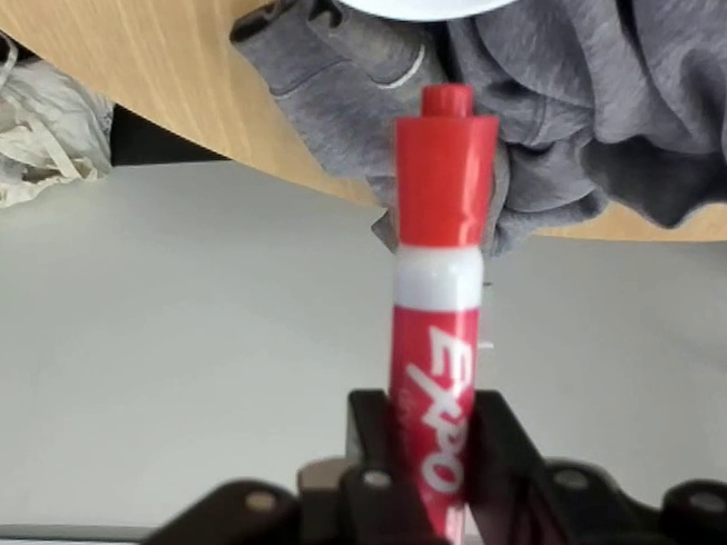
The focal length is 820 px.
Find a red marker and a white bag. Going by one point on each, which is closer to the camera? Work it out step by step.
Red marker: pixel (443, 138), depth ≈ 14.0 cm
White bag: pixel (18, 127), depth ≈ 146.1 cm
Compare the depths: 14.0 < 146.1
Answer: red marker
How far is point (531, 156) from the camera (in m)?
0.396
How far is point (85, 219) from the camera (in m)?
1.636
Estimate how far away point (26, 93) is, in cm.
144.1
